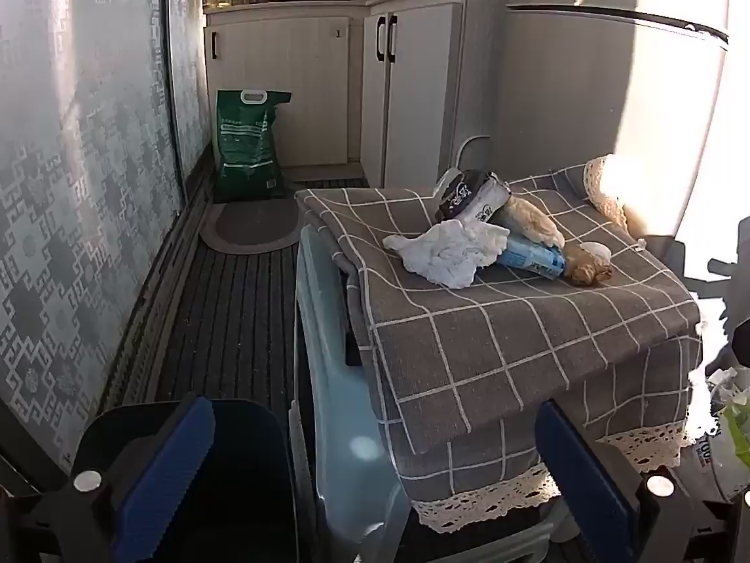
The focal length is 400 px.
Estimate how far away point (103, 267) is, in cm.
57.8
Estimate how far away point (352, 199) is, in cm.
35.0
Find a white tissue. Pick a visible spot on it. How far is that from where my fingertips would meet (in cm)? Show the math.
Where the fingertips would meet: at (369, 388), depth ≈ 13.1 cm
White tissue: at (449, 253), depth ≈ 26.1 cm
Forward = object depth - fingertip depth = 26.1 - 13.1 = 13.0 cm
Right of the fingertips ≈ 5.2 cm
Down from the fingertips ≈ -5.5 cm
Total distance = √(forward² + right² + down²) = √(13.0² + 5.2² + (-5.5)²) = 15.0 cm
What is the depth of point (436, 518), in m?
0.226
